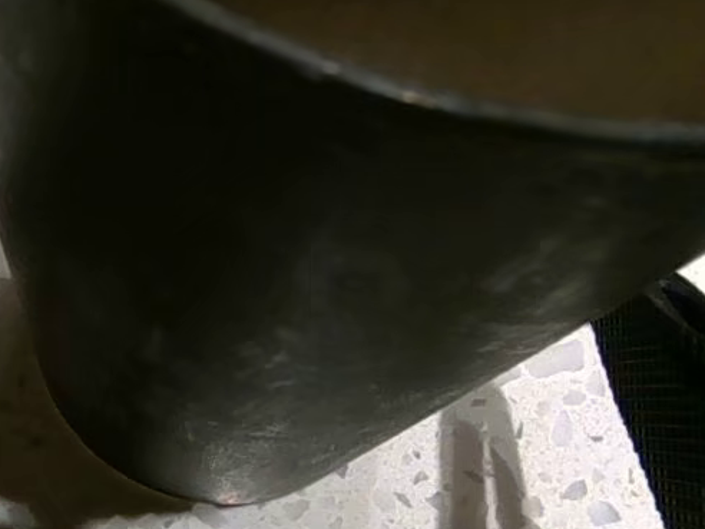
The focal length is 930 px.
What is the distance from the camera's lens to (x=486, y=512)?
0.152 meters

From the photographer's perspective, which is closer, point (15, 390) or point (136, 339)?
point (136, 339)

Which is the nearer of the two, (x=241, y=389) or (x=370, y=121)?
(x=370, y=121)

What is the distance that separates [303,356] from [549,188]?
30 mm

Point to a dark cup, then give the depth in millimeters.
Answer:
[260,222], 52 millimeters

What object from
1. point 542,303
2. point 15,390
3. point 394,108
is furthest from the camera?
point 15,390

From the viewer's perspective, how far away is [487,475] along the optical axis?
0.155 metres

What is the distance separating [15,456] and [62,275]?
69 millimetres

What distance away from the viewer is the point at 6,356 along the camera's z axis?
141 mm

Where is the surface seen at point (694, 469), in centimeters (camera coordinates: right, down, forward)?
(3.5, 2.2, 10.3)

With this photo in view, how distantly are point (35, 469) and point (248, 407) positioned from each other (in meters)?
0.065

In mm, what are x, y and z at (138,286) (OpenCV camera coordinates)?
(-16, 2, 67)

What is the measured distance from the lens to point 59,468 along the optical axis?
0.444ft

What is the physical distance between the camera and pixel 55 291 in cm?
8.2

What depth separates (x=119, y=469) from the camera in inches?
5.31

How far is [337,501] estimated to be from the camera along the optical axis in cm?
14.6

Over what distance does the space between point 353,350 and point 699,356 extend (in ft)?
0.172

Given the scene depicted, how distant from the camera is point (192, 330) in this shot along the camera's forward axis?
0.070m
